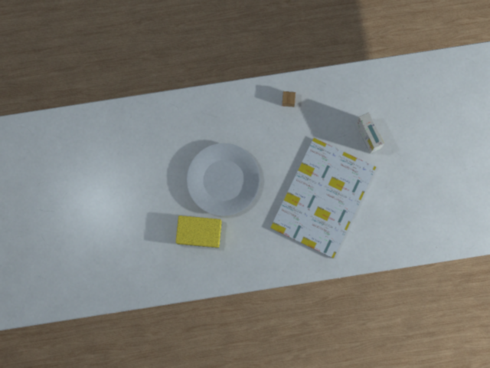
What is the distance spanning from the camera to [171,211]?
190.5 cm

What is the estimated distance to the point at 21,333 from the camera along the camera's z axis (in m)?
2.514

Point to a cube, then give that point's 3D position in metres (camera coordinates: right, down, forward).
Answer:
(289,99), at (0.106, -0.204, 1.911)

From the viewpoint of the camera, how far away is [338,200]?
189.3 cm

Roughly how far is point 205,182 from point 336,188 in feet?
1.031

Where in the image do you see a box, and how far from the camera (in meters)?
(369, 133), 1.857 meters

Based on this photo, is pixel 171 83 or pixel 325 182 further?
pixel 171 83

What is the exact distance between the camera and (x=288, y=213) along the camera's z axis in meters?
1.890

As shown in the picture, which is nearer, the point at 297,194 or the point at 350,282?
the point at 297,194

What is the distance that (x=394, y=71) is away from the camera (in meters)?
1.949

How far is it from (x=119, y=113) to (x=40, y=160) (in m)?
0.220

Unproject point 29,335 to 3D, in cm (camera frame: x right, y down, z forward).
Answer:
(-68.2, 47.8, 251.3)

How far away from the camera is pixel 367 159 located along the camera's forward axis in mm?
1917

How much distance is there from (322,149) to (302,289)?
2.420ft

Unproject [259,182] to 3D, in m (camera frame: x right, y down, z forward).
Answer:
(0.034, -0.005, 1.892)

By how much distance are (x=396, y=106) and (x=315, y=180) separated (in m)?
0.271

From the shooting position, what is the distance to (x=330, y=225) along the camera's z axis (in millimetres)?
1884

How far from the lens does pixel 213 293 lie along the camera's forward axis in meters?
1.874
